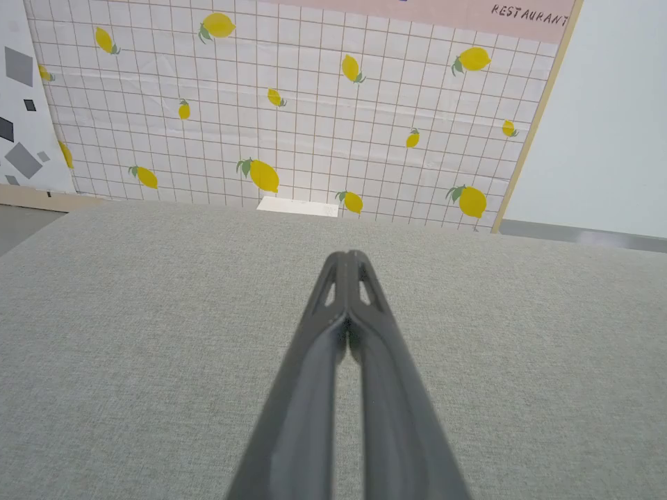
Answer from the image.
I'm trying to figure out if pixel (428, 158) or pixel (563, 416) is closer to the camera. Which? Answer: pixel (563, 416)
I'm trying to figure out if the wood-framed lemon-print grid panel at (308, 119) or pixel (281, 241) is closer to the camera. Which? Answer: pixel (281, 241)
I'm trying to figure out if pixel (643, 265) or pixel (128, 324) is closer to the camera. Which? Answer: pixel (128, 324)
